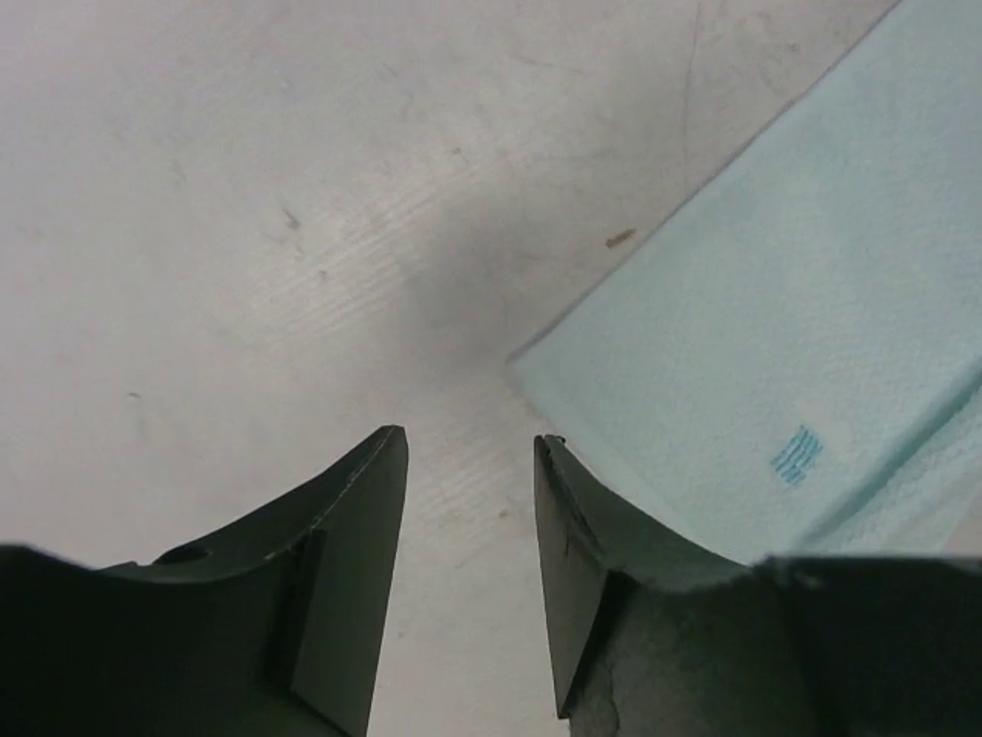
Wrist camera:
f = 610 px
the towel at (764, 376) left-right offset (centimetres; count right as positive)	+11.8
